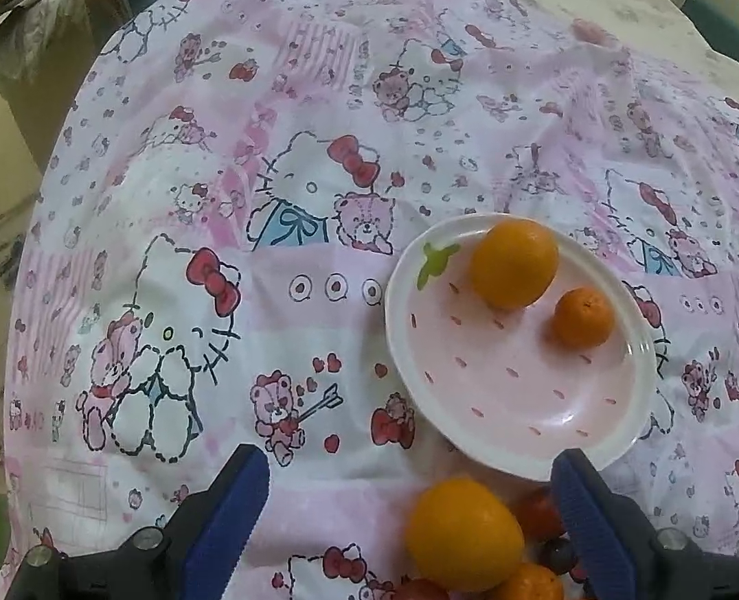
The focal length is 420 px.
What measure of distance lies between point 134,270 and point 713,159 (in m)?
0.72

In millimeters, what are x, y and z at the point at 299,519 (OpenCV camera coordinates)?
(-38, 111, 194)

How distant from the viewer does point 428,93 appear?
0.41 m

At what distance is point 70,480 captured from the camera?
0.17 meters

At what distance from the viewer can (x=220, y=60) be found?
355 mm

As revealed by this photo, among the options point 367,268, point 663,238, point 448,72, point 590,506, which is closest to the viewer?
point 590,506

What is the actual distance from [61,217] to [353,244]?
0.789 feet

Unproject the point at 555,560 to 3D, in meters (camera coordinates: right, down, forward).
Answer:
(0.104, 0.147, 0.190)

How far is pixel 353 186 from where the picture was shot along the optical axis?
318 millimetres

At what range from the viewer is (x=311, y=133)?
350 mm

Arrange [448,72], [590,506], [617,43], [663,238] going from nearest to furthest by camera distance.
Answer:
[590,506] < [663,238] < [448,72] < [617,43]

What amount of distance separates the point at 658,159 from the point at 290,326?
457 mm

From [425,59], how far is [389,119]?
0.342ft

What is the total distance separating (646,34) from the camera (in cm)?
73.7

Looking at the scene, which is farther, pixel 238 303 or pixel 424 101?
pixel 424 101

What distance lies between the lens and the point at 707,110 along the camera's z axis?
544 mm

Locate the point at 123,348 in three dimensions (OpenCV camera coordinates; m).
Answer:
(-0.144, 0.025, 0.216)

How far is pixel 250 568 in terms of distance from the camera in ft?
0.59

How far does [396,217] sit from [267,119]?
0.16 m

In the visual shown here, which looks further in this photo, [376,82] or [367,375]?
[376,82]

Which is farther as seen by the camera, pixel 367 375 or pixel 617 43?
pixel 617 43

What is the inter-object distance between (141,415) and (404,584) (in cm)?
16.4

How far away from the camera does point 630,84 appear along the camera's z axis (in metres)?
0.43
